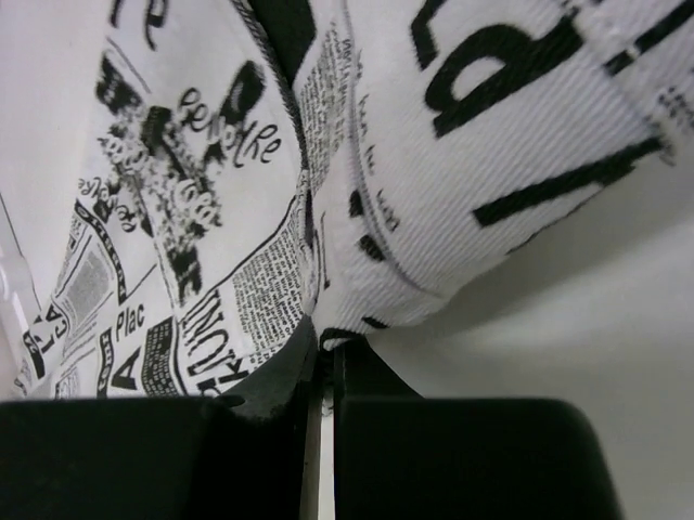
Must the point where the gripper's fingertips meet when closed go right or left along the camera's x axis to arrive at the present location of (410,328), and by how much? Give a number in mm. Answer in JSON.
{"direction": "right", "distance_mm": 27}

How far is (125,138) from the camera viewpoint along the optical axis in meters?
0.243

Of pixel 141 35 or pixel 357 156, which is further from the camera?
pixel 141 35

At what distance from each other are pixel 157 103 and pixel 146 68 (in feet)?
0.057

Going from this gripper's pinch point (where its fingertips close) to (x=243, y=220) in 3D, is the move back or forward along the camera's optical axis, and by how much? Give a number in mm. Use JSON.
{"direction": "forward", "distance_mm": 41}

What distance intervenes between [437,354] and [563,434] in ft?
0.390

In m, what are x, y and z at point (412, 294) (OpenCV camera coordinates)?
(0.015, 0.007, 0.099)

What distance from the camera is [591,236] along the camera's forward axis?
0.358ft

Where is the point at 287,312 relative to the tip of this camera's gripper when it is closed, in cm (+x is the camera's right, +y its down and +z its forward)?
(-1.9, 0.1, 2.3)

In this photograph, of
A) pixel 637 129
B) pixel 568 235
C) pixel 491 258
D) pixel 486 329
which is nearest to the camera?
pixel 637 129

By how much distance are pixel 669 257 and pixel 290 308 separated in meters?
0.124

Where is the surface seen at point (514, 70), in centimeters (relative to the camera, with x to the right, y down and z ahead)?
(2.9, -3.3, 7.4)

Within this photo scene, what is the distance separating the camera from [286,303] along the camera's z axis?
17.3 centimetres

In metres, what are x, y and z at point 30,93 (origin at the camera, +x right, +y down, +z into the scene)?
(-0.302, -0.161, 0.402)

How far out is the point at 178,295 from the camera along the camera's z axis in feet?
0.752

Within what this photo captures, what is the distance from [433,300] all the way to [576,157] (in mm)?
44

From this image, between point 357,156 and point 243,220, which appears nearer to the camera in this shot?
point 357,156

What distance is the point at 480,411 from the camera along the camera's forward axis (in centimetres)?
3.3

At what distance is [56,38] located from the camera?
32.9 centimetres

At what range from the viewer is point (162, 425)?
0.106 ft

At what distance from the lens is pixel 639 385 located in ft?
0.357

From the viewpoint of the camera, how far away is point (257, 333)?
0.607 feet

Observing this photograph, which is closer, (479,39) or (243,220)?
(479,39)

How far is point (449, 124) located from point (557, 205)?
2.5 centimetres

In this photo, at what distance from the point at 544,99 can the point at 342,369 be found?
0.065 meters

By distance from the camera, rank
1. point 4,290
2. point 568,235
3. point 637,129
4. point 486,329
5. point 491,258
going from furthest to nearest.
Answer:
point 4,290 > point 486,329 > point 568,235 > point 491,258 > point 637,129

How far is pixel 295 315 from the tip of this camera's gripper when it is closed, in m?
0.025
